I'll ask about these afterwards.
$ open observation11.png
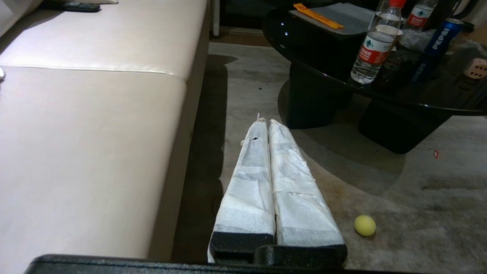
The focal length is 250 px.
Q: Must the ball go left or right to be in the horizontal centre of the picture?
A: Left
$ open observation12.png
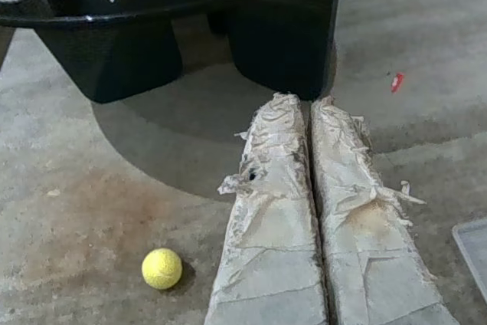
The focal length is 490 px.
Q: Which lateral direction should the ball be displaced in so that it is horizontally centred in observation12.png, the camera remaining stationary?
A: Right
